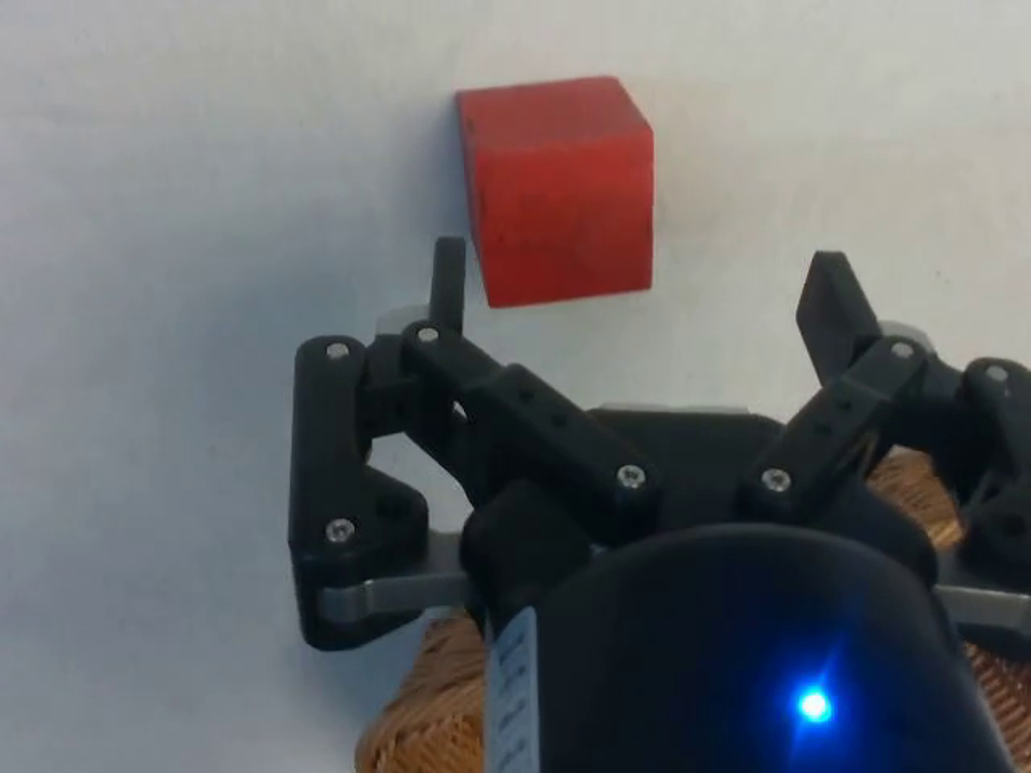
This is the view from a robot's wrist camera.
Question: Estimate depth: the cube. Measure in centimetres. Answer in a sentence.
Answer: The range from the camera to the cube is 25.9 cm.

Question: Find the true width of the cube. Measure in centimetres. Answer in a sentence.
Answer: Side to side, the width of the cube is about 4.9 cm.

